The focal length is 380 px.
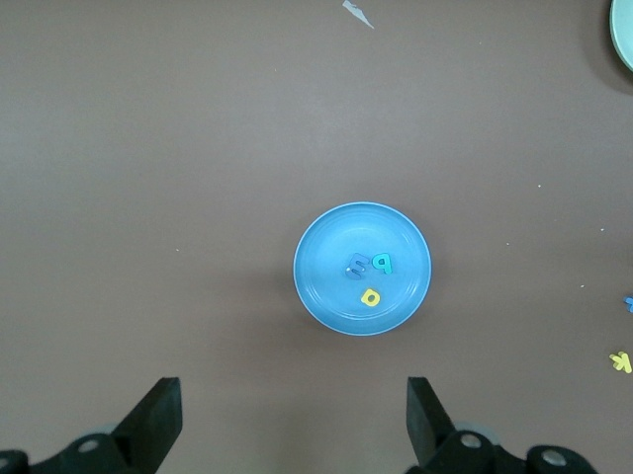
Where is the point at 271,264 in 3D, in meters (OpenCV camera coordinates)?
(-0.073, 0.035, 0.581)

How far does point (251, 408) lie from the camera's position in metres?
0.618

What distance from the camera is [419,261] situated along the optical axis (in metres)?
0.553

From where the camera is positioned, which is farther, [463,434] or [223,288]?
[223,288]

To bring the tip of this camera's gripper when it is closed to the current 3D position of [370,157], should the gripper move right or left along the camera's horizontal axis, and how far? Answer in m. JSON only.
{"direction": "right", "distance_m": 0.084}

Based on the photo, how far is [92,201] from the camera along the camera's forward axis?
58.0 centimetres

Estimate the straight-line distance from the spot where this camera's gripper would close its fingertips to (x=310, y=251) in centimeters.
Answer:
40.1

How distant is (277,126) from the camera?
552 mm

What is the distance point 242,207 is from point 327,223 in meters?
0.129

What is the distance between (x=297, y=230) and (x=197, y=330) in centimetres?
22.5

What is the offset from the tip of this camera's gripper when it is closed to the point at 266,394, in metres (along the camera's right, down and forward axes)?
(-0.075, 0.184, 0.448)

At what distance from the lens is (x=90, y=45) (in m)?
0.547

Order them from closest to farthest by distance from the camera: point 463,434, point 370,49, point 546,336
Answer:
point 463,434, point 370,49, point 546,336

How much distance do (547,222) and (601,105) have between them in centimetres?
17.5

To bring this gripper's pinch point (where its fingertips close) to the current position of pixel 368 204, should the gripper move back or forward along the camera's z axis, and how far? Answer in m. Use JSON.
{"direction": "forward", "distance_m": 0.377}

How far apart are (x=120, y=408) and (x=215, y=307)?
24.3cm

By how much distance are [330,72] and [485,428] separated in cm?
59.0

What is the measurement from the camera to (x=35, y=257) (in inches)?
23.53

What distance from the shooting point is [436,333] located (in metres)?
0.585

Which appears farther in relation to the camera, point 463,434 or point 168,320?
point 168,320

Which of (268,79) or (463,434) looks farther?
(268,79)

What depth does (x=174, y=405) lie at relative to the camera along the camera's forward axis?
0.475 ft

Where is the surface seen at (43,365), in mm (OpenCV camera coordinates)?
(-454, 205, 624)

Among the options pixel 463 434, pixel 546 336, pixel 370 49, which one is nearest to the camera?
pixel 463 434

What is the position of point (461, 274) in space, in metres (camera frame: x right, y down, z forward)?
(0.211, 0.049, 0.570)

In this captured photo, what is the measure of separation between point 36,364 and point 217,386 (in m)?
0.303

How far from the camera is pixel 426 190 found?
0.555 m
